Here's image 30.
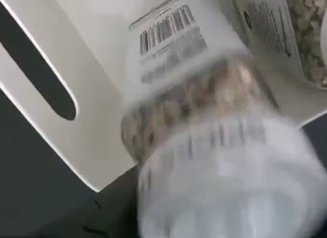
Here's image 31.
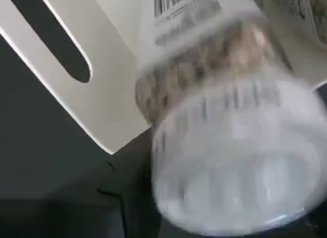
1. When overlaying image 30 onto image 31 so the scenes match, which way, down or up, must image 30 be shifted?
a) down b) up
b
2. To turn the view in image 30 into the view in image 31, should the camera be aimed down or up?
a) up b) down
b
